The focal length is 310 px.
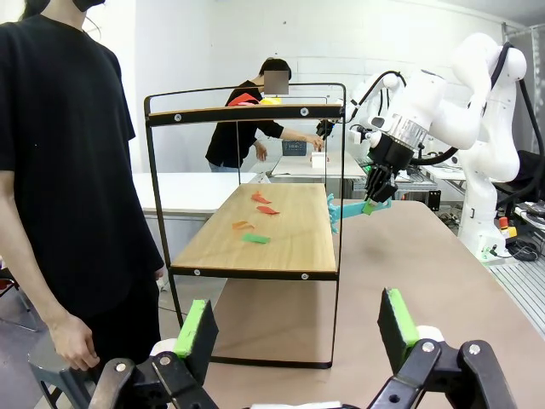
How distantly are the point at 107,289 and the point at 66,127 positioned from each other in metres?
0.32

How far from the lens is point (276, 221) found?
0.49 metres

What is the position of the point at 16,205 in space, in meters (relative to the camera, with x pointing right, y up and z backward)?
(-0.406, 0.006, -0.367)

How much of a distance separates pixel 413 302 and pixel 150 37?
85.49 inches

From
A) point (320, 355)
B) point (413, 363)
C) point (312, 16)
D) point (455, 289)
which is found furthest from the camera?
point (312, 16)

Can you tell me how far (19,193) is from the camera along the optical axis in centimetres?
36.6

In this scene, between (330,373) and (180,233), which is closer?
(330,373)

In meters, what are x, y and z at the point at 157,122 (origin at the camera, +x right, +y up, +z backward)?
(-0.122, 0.091, -0.299)

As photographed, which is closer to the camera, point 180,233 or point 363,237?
point 363,237

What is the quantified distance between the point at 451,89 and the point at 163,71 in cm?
310.2

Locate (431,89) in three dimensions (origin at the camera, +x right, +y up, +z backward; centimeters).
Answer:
(32.9, 25.0, -55.0)

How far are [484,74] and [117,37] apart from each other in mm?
1956

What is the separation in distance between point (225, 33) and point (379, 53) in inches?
69.23

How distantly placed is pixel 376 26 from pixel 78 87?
11.263 ft

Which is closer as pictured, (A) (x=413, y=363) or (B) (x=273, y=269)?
(A) (x=413, y=363)

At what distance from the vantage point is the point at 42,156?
384 mm

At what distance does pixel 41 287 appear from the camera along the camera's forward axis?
0.38 m

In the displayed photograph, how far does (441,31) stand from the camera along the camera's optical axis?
280.8 centimetres

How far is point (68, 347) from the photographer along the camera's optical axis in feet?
1.27

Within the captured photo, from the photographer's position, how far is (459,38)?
9.164 ft

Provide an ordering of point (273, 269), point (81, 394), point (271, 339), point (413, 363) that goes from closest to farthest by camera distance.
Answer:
point (413, 363)
point (273, 269)
point (271, 339)
point (81, 394)

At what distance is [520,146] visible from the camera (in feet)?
8.99

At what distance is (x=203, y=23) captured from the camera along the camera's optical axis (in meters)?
2.76
